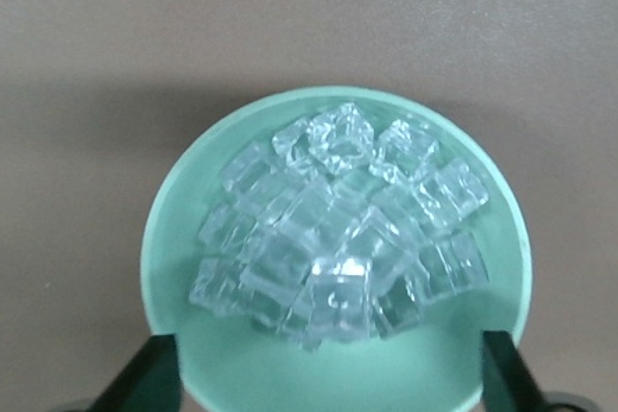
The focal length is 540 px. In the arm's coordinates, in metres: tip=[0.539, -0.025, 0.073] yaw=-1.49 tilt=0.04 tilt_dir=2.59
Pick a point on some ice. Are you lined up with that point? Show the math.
Ice: at (336, 238)
Where the gripper would land: (340, 280)
Gap right in the picture: about -0.001 m
Gap up in the picture: about 0.018 m
Picture right, in the arm's axes = (cos(yaw), sin(yaw)) = (cos(-1.49), sin(-1.49)) = (0.081, -0.997)
Picture up, in the arm's axes = (-sin(yaw), cos(yaw)) = (0.997, 0.081)
Move = gap right * picture right + gap up * picture up = -0.001 * (0.081, -0.997) + 0.018 * (0.997, 0.081) = (0.018, 0.002) m
Target = tip + move = (0.539, -0.025) + (0.018, 0.002) = (0.557, -0.023) m
Length of the move = sqrt(0.018^2 + 0.002^2) = 0.018 m
Lined up (within 0.02 m)? 0.018 < 0.02, so yes
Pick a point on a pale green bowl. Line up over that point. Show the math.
Pale green bowl: at (336, 397)
Where the gripper would land: (340, 280)
Gap right in the picture: about -0.001 m
Gap up in the picture: about -0.043 m
Picture right, in the arm's axes = (cos(yaw), sin(yaw)) = (cos(-1.49), sin(-1.49)) = (0.081, -0.997)
Picture up, in the arm's axes = (-sin(yaw), cos(yaw)) = (0.997, 0.081)
Move = gap right * picture right + gap up * picture up = -0.001 * (0.081, -0.997) + (-0.043) * (0.997, 0.081) = (-0.043, -0.002) m
Target = tip + move = (0.539, -0.025) + (-0.043, -0.002) = (0.496, -0.027) m
Length of the move = sqrt((-0.043)^2 + (-0.002)^2) = 0.043 m
Lined up before the move (within 0.02 m)? 0.043 >= 0.02, so no
